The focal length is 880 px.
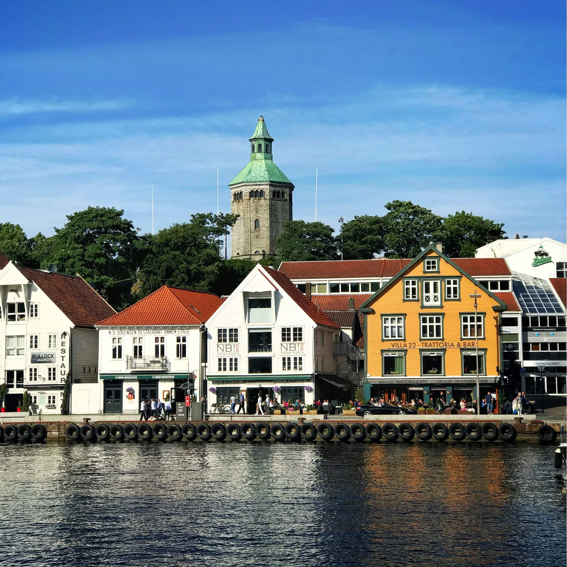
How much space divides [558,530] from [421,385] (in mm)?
40026

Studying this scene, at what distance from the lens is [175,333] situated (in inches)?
2985

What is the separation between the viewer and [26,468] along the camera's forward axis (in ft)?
160

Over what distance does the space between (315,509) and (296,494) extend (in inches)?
119

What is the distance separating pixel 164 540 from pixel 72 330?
157 ft

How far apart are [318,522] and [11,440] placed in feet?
119

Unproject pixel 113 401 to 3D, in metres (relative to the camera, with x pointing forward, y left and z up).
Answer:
(76.00, 14.62, -10.12)

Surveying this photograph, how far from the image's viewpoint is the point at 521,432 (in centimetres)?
5666

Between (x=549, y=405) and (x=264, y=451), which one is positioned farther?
(x=549, y=405)

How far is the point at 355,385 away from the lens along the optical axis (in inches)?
3118

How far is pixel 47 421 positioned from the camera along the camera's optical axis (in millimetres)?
65125

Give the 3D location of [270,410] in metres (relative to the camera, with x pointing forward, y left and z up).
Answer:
(69.25, 1.01, -9.91)

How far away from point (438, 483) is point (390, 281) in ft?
110

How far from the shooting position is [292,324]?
74.1m

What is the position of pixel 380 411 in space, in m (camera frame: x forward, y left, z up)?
(63.41, -6.92, -9.19)

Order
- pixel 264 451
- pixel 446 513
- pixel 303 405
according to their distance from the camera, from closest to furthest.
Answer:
1. pixel 446 513
2. pixel 264 451
3. pixel 303 405

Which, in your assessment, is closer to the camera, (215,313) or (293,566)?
(293,566)

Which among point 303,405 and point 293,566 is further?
point 303,405

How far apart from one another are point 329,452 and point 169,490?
14636 mm

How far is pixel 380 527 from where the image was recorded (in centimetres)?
3316

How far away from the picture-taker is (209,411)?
73375 millimetres

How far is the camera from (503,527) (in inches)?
1292

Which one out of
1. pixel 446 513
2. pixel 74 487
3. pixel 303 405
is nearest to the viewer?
pixel 446 513
